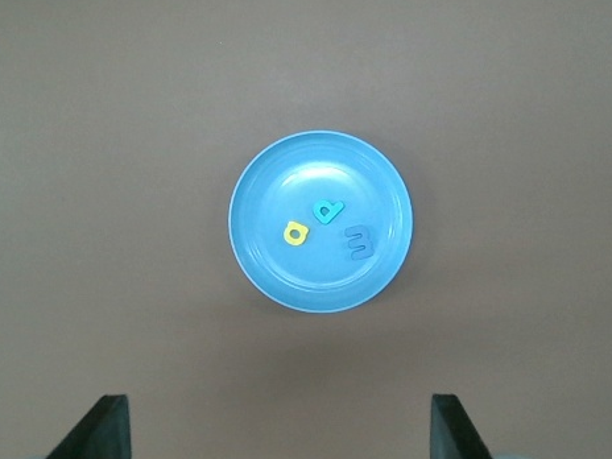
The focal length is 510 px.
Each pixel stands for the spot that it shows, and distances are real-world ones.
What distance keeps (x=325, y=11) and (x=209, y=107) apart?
16.6 centimetres

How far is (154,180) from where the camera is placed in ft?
1.893

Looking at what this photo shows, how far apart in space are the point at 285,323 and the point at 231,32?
332 millimetres

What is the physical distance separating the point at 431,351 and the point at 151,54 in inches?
18.10

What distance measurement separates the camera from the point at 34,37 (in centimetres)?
56.5

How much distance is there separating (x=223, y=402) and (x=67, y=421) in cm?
18.7

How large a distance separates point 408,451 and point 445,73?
1.424 feet

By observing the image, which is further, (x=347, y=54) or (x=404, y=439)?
(x=404, y=439)

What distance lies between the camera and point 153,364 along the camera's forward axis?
60.0 centimetres

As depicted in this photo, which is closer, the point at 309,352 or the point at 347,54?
the point at 347,54

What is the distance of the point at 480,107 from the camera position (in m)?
0.554

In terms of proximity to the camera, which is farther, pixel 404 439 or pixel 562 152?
pixel 404 439

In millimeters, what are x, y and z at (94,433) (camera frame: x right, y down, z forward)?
(-53, 51, 129)

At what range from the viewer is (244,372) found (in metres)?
0.597

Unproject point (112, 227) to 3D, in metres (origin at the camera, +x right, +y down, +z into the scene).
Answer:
(-0.220, -0.003, 0.585)

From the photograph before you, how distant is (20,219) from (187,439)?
0.321 metres

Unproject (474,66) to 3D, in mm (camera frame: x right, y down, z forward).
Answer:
(184, -179, 550)

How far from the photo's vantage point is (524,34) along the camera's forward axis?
0.544 metres

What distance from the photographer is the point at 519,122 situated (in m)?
0.554

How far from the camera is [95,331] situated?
599 millimetres

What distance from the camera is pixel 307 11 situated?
550mm
